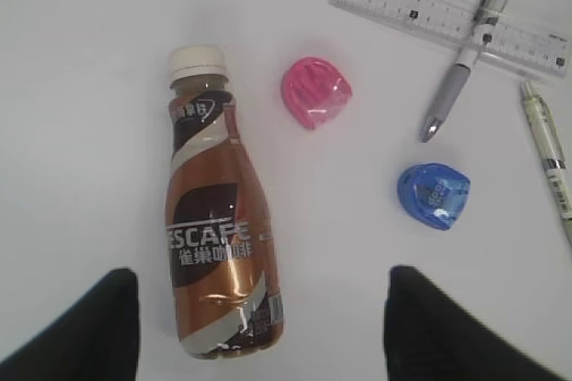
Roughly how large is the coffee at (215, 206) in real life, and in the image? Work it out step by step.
Physical size ≈ 16.4 cm
Edge pixels: (196, 45), (234, 356)
Size in pixels = sqrt((234 - 196)^2 + (356 - 45)^2) = 313 px
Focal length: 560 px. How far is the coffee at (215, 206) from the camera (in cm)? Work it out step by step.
Depth = focal length * physical size / size in pixels = 560 * 16.4 / 313 = 29.3 cm
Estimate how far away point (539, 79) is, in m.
0.377
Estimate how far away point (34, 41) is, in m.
0.329
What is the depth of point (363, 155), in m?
0.356
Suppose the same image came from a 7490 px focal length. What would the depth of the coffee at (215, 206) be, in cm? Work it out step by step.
Depth = focal length * physical size / size in pixels = 7490 * 16.4 / 313 = 392.4 cm
